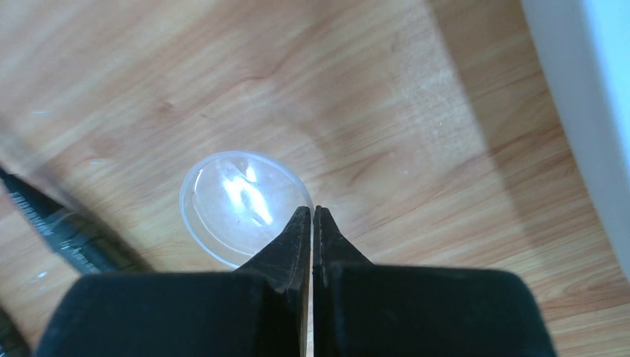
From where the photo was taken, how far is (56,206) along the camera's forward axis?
0.191 metres

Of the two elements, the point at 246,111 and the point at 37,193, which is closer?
the point at 246,111

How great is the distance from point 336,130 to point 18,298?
11.28 inches

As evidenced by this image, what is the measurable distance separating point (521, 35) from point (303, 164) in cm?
11.2

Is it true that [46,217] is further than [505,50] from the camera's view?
Yes

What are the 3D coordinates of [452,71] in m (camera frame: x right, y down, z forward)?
(0.062, -0.047, 0.140)

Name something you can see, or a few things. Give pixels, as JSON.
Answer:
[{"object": "clear lid", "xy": [226, 196]}]

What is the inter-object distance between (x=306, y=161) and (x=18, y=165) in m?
0.188

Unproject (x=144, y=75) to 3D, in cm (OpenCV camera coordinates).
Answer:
(-8.7, -5.3, 16.5)

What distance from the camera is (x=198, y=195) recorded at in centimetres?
18.3

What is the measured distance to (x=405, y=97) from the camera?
14.7 centimetres

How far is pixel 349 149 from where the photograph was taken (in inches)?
6.32

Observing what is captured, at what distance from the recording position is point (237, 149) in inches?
6.72

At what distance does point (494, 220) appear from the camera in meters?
0.161

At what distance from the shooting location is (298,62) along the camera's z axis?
0.492 ft

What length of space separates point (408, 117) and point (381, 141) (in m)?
0.017

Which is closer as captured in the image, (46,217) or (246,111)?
(246,111)

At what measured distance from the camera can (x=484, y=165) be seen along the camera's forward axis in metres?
0.152
